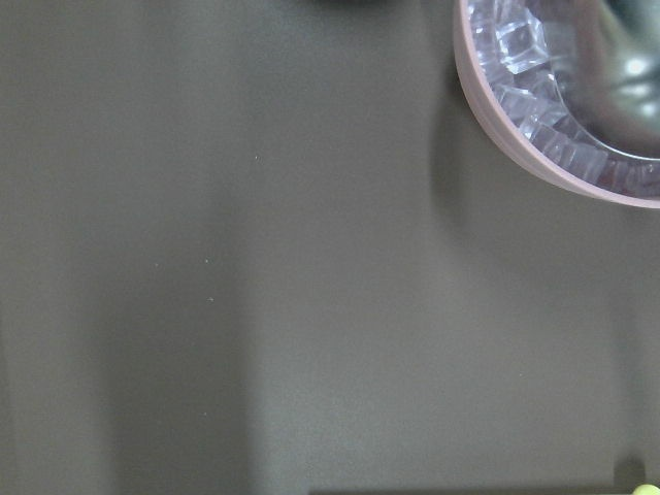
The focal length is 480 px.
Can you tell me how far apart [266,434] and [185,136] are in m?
0.202

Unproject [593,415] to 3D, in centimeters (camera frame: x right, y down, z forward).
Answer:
(17.6, 11.4, 31.9)

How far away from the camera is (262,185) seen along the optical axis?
31.1 centimetres

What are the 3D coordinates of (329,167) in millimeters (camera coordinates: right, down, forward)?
(-1, -51, 313)

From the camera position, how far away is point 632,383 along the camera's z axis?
0.320m

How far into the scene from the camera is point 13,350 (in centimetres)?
30.7

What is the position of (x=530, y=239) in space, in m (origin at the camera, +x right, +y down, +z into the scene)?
(0.132, -0.004, 0.317)

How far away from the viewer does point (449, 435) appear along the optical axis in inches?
12.44

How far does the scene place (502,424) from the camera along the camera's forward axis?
1.040 ft

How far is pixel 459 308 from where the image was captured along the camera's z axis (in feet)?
1.037

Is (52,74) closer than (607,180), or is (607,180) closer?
(607,180)

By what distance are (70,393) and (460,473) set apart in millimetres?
261

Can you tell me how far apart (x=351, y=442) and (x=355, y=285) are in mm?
104

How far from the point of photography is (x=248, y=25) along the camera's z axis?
1.019 ft

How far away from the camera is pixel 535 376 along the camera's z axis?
31.8 cm

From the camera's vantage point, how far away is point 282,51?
311 millimetres

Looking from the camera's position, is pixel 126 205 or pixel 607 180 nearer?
pixel 607 180

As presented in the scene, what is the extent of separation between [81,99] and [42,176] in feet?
0.184

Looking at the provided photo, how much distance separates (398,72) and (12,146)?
0.255m

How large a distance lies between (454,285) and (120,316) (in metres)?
0.219
